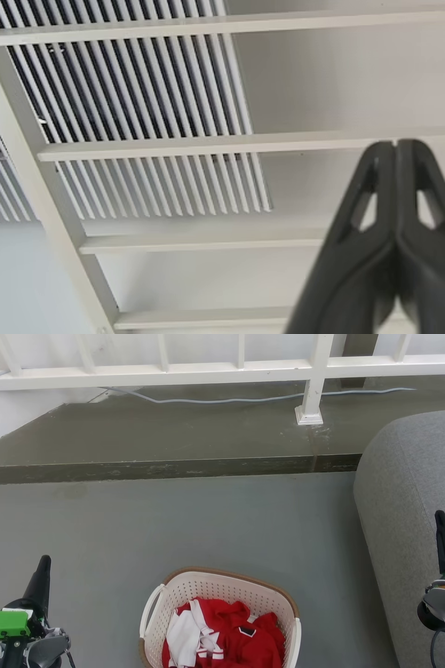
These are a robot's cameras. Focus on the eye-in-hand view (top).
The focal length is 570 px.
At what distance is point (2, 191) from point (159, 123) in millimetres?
485

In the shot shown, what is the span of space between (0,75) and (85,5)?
0.152m

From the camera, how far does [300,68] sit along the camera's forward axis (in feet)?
3.400

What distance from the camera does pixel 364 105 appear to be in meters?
1.045

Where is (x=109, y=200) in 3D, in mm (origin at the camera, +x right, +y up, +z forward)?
(-195, -58, 1112)

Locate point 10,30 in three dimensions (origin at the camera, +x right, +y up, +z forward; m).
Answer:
(-0.286, 0.192, 0.863)

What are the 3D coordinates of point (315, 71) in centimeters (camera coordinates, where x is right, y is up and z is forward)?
(16.8, 17.6, 103.1)

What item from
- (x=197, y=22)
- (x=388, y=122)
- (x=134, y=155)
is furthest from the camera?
(x=388, y=122)

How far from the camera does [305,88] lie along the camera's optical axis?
1056mm

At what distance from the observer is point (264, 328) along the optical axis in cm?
116.0

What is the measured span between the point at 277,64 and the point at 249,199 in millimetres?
261

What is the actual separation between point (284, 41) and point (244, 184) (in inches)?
10.81

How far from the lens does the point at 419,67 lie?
0.966 m

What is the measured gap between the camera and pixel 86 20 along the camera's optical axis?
908mm

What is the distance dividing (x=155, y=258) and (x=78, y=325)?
0.212 m

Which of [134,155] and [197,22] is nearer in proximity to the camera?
[197,22]

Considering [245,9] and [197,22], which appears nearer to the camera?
[197,22]

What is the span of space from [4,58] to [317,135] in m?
0.456

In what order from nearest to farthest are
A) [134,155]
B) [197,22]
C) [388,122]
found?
[197,22] → [134,155] → [388,122]

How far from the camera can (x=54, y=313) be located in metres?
1.302

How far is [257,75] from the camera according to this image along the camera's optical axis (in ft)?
3.503

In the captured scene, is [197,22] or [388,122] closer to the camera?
[197,22]

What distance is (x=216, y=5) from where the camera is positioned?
850mm
